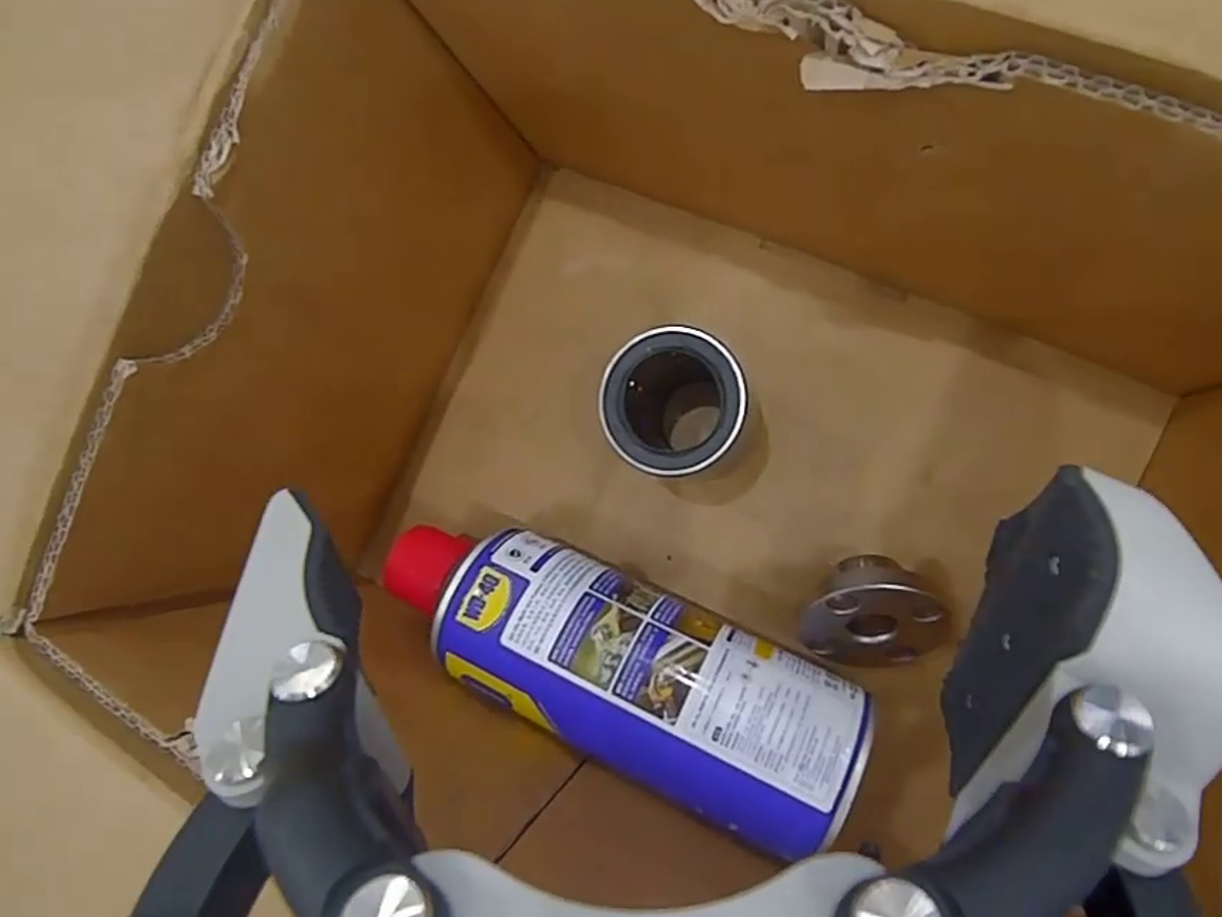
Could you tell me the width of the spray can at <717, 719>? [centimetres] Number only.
6.2
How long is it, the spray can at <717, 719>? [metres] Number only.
0.196
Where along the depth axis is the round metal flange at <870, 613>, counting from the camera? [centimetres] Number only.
24.9
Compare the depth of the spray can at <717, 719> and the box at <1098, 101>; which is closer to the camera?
box
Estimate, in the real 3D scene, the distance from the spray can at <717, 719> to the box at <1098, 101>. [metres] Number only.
0.197
